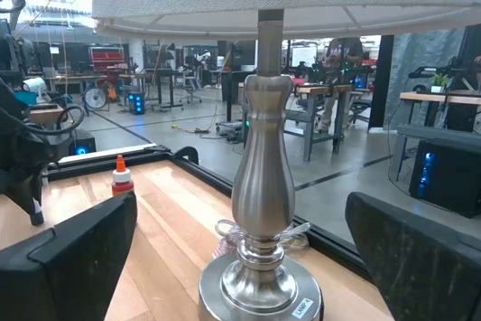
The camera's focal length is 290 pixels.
- How far the fingers are from the red bottle in centimeters? Say it as you would aloud.
- thirty-eight centimetres
